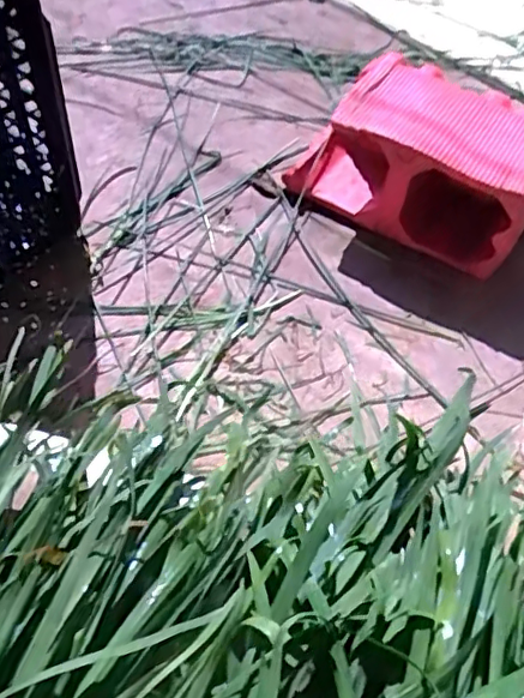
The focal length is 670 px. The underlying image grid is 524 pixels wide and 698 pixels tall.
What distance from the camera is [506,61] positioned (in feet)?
3.702

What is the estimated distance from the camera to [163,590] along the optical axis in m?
0.325

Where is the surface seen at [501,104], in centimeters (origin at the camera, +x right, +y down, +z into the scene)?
(30.3, -30.8, 85.3)

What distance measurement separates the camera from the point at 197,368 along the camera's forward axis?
73.5 cm

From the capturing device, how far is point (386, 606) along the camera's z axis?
319mm

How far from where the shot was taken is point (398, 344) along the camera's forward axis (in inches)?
30.74

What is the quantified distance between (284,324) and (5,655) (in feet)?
1.762

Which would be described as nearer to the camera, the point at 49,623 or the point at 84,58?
the point at 49,623

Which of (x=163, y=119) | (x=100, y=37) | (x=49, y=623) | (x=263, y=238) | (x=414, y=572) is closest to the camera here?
(x=49, y=623)

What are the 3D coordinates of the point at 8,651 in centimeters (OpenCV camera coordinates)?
(-11.5, 13.7, 29.7)

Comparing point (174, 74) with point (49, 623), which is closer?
point (49, 623)

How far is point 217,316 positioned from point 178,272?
8.5 cm

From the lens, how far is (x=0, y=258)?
2.511ft

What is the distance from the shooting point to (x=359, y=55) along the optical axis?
3.800ft

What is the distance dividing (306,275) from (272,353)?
12.8 centimetres

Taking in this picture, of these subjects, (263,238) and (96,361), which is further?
(263,238)

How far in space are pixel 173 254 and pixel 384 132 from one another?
0.292 metres

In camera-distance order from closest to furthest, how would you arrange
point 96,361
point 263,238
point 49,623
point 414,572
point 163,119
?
point 49,623 < point 414,572 < point 96,361 < point 263,238 < point 163,119

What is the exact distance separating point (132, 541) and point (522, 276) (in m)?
0.674

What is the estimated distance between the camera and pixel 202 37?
112.3cm

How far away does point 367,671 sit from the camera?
31.1 cm

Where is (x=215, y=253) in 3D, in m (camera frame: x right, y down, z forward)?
(-0.059, -0.120, 0.841)

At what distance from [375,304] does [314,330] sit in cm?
8.9
